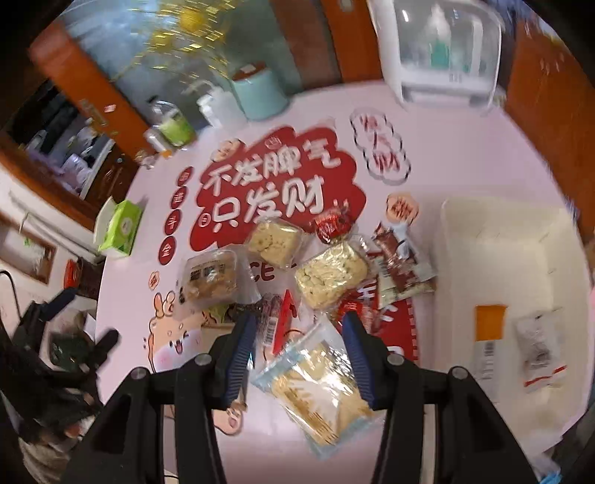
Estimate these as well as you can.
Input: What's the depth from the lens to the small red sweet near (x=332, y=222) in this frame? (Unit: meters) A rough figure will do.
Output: 0.30
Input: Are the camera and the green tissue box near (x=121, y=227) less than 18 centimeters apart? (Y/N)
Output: N
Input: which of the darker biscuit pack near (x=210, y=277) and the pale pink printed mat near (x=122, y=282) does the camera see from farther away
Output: pale pink printed mat
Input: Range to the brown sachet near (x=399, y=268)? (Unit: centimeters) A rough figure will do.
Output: 25
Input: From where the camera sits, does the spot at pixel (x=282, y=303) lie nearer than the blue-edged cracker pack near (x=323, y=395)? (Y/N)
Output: N
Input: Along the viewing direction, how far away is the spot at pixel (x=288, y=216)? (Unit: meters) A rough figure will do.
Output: 0.36
